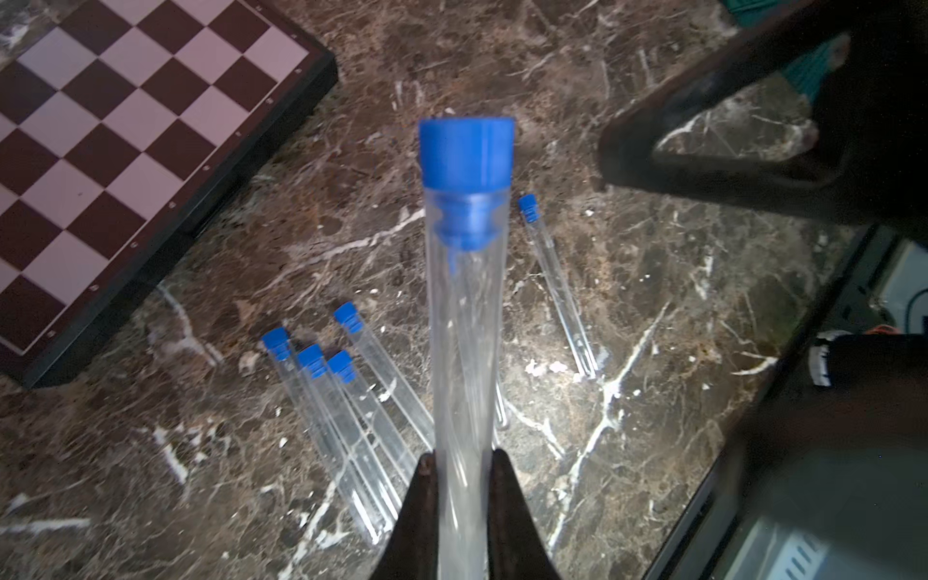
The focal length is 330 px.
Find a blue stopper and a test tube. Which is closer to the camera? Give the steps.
Blue stopper: at (346, 315), depth ≈ 24.3 cm
Test tube: at (543, 244), depth ≈ 29.4 cm
Compare the depths: 24.3 < 29.4
Closer to the camera: blue stopper
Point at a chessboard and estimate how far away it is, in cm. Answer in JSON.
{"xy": [159, 95], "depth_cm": 22.6}
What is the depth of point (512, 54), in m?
0.322
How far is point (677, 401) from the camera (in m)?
0.293
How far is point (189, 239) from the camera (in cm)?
23.4
